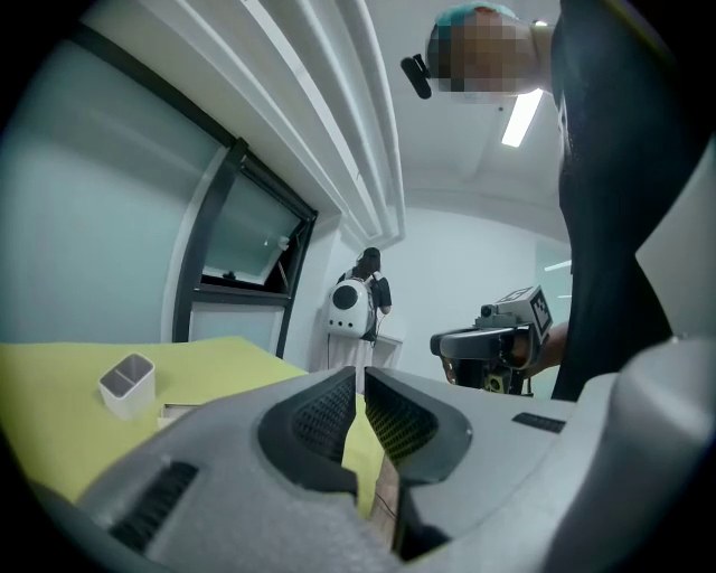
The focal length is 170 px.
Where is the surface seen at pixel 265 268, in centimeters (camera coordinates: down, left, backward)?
(-15.0, 85.0, -143.4)

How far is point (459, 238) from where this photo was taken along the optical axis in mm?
1961

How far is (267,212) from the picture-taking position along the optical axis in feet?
3.84

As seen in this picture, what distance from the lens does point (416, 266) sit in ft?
6.81

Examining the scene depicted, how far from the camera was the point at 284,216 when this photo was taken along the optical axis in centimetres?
133.0

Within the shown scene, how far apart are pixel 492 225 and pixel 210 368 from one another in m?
2.89

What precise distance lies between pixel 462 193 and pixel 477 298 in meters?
1.49

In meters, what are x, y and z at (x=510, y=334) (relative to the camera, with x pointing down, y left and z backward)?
(0.060, -0.182, -0.158)

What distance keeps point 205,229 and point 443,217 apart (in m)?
2.46

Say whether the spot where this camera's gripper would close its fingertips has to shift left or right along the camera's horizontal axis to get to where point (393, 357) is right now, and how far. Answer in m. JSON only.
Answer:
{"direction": "right", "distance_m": 0.368}

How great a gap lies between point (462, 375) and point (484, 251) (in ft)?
7.49

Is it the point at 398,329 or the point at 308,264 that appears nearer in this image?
the point at 308,264

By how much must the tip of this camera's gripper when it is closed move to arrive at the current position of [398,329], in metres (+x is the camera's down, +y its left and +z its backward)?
(0.495, -0.479, -1.866)

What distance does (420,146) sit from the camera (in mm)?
1908

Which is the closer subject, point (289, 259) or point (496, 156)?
point (289, 259)

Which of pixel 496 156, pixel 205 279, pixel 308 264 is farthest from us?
pixel 496 156

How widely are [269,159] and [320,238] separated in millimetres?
752

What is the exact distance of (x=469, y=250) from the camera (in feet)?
6.24

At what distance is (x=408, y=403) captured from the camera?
0.200 feet

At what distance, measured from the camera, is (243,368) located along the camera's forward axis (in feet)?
1.62

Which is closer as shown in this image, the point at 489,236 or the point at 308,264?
the point at 308,264

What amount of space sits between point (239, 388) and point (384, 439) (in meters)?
0.53

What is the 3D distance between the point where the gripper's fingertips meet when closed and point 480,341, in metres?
0.13

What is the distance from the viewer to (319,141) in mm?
875

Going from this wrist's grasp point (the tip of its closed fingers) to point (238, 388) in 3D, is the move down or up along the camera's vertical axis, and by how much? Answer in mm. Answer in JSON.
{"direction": "down", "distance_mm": 251}

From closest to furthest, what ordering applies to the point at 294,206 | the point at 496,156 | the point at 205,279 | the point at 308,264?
the point at 205,279 < the point at 294,206 < the point at 308,264 < the point at 496,156

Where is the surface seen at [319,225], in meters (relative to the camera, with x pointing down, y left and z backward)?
(-0.537, 0.356, -1.474)
